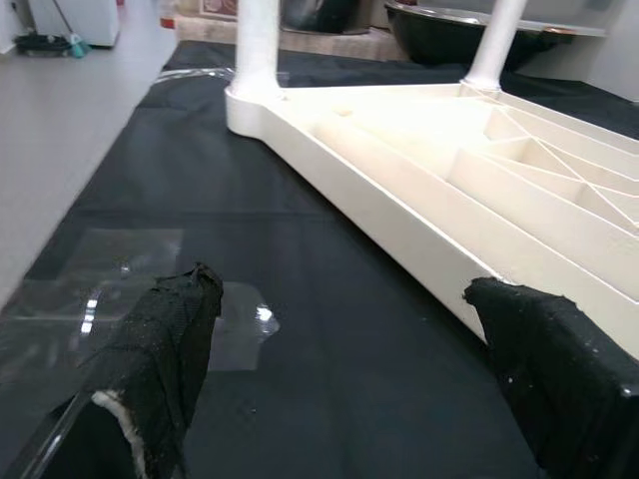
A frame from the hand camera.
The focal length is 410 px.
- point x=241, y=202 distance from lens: 28.9 centimeters
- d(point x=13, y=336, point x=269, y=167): 21.0 centimeters
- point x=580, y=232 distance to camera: 24.1 centimeters
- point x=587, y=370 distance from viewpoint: 6.4 centimeters
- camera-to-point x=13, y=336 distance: 17.8 centimeters
